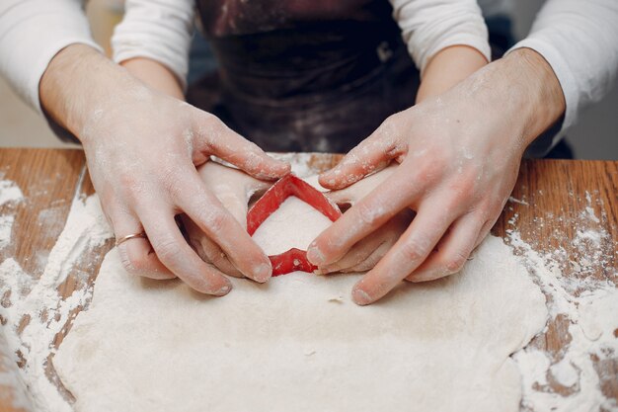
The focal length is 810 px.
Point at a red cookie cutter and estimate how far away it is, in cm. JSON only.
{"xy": [273, 204], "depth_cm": 54.0}
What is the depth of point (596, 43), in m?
0.575
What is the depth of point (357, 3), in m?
0.644
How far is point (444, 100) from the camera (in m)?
0.519
